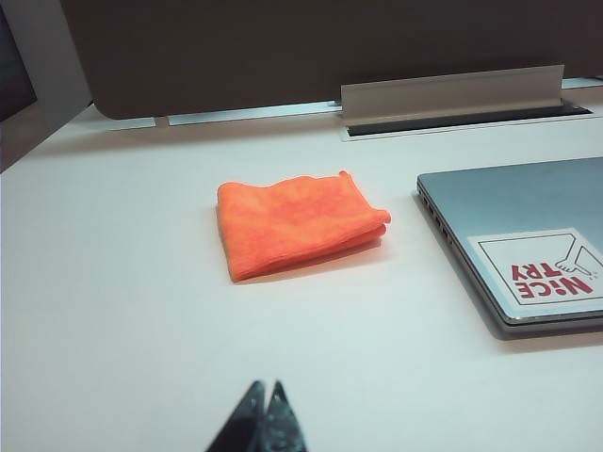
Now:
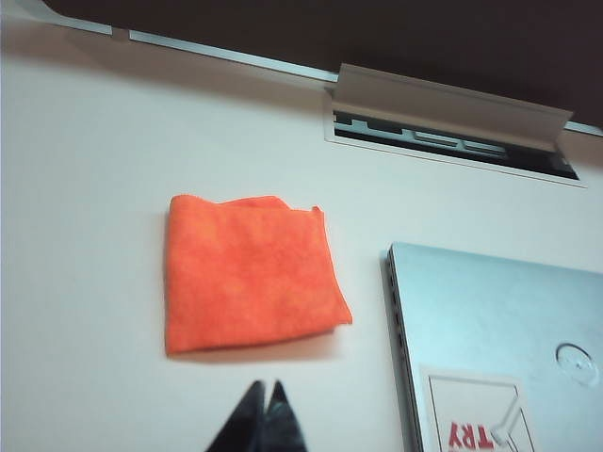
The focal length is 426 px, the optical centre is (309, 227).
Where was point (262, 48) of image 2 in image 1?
[273, 99]
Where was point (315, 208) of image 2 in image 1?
[341, 172]
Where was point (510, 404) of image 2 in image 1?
[569, 245]
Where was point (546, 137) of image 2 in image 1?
[550, 95]
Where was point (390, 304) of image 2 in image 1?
[429, 216]
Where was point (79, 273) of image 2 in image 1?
[152, 250]
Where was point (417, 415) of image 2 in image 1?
[475, 268]
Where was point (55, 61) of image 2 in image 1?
[115, 148]
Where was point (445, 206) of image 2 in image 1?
[464, 154]
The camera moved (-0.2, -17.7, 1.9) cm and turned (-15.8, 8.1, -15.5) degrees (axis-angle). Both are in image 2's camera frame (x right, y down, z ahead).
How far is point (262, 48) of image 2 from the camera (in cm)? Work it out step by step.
In image 1: (273, 99)
Lens distortion: small
With the camera's turn undone = (273, 99) rotated by (15.8, -8.1, 15.5) degrees = (261, -62)
Disparity in y = -62 - 48 = -110 px
Pixels from centre = -62 - 227 = -289 px
Depth = (focal length * move down - pixels from centre * move ahead) / disparity = (426 * (-17.7) - (-289) * 1.9) / (-110) = (-7540.2 - (-549.1)) / (-110) = -6991.1 / (-110) = 63.6 cm
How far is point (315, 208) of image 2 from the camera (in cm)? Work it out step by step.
In image 1: (341, 172)
Lens distortion: small
With the camera's turn undone = (341, 172) rotated by (15.8, -8.1, 15.5) degrees = (312, 50)
Disparity in y = 50 - 208 = -158 px
Pixels from centre = 50 - 227 = -177 px
Depth = (focal length * move down - pixels from centre * move ahead) / disparity = (426 * (-17.7) - (-177) * 1.9) / (-158) = (-7540.2 - (-336.3)) / (-158) = -7203.9 / (-158) = 45.6 cm
